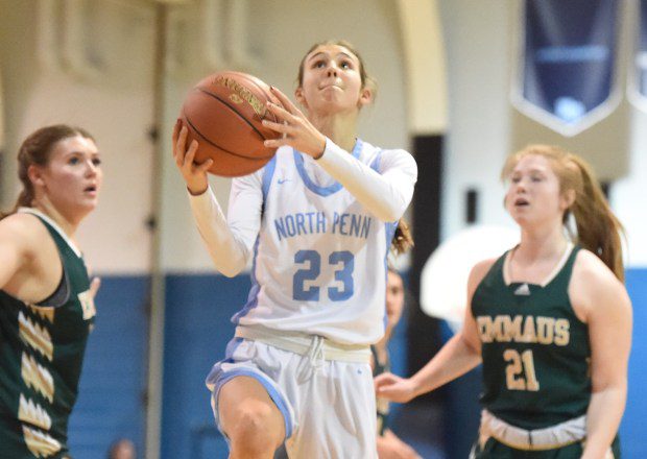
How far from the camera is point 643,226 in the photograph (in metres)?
12.6

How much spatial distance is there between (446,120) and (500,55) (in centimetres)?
60

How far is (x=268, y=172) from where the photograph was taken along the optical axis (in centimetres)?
637

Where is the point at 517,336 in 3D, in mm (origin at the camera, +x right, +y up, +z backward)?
(720, -398, -6941)

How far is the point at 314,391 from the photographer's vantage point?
597 centimetres

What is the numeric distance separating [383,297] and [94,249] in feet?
28.7

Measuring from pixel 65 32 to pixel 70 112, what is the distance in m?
0.65

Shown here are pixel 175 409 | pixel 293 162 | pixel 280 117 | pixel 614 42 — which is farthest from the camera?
pixel 175 409

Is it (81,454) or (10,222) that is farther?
(81,454)

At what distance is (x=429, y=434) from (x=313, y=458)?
7400mm

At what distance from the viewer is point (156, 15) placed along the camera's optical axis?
1552cm

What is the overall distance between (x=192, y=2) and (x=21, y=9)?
5.81ft

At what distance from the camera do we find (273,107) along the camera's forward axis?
17.5 ft

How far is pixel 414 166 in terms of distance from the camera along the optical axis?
6.30 meters

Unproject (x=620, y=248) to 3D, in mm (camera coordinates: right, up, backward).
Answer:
(1210, -79, -7602)

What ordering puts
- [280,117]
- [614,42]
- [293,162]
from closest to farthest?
[280,117] → [293,162] → [614,42]

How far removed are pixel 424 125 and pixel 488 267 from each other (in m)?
6.11

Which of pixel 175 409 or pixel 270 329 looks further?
pixel 175 409

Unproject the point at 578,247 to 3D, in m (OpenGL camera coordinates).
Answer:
(1.00, -0.07, -7.29)

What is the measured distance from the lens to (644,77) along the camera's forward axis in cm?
1265

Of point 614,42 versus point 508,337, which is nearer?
point 508,337

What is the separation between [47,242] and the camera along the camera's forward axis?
20.9ft

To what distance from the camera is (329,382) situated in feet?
19.7
